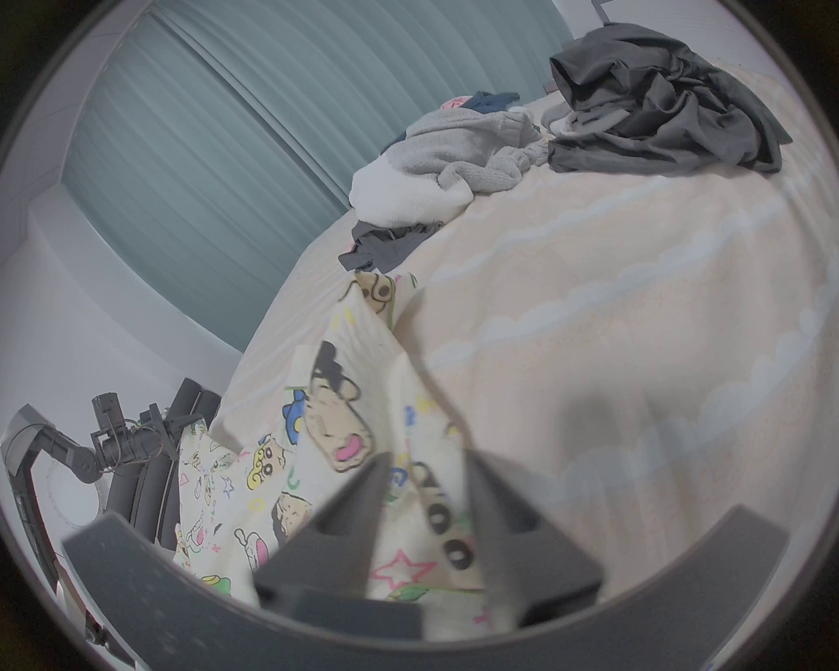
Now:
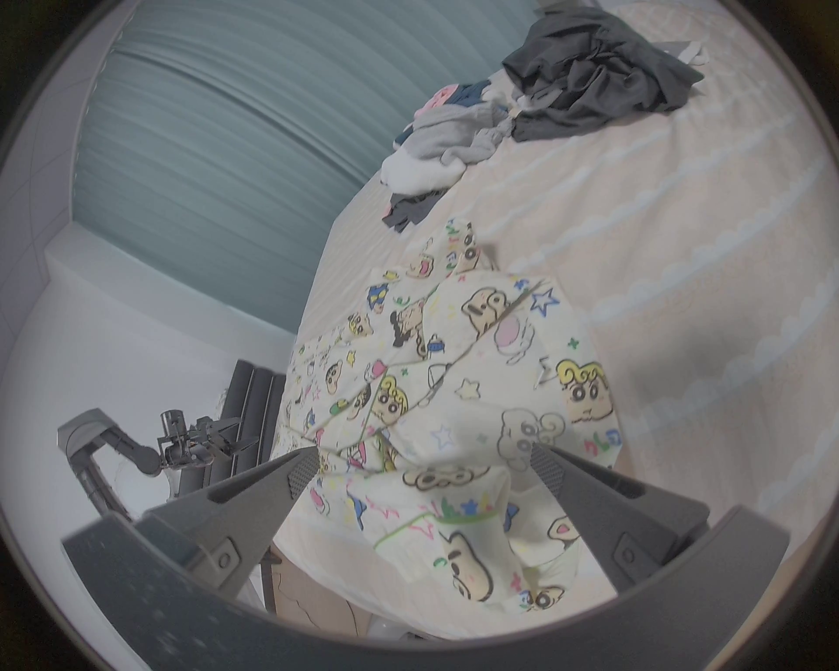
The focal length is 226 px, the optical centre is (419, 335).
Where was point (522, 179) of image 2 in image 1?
[585, 228]
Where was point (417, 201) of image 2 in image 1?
[391, 238]
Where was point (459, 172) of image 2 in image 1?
[463, 202]
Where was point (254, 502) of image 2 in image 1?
on the gripper
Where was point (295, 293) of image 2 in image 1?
[258, 315]
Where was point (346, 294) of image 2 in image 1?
[278, 356]
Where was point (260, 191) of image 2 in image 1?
[238, 198]
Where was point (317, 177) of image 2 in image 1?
[299, 194]
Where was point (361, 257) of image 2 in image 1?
[308, 304]
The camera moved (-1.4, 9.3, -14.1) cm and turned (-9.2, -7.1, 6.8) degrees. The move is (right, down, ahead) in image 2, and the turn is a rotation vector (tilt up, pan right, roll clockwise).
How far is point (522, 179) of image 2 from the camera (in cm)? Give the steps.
In image 1: (585, 228)
Lens distortion: too large to triangulate
Estimated depth ≈ 23.7 cm
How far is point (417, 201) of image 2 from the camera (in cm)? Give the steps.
In image 1: (391, 238)
Lens distortion: too large to triangulate
Estimated depth ≈ 38.3 cm
